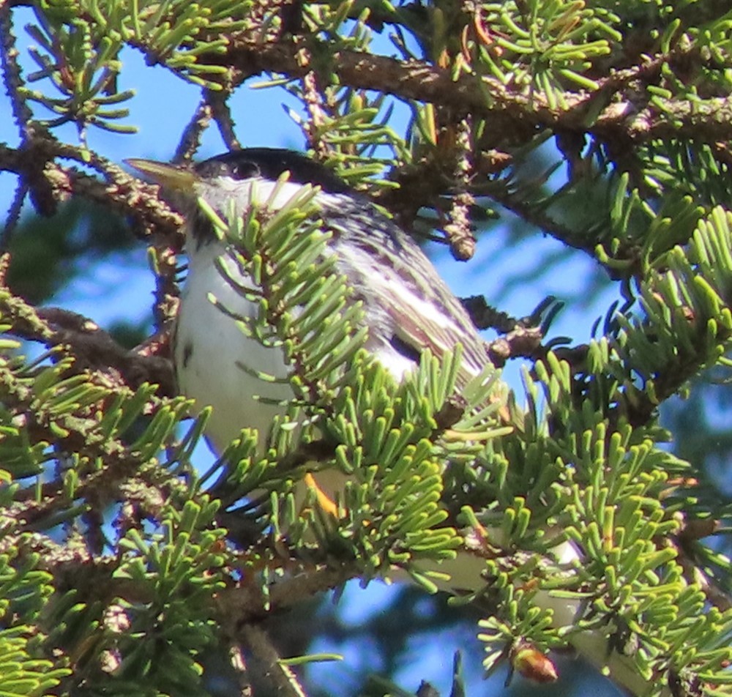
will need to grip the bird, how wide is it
41mm

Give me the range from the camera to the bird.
285mm

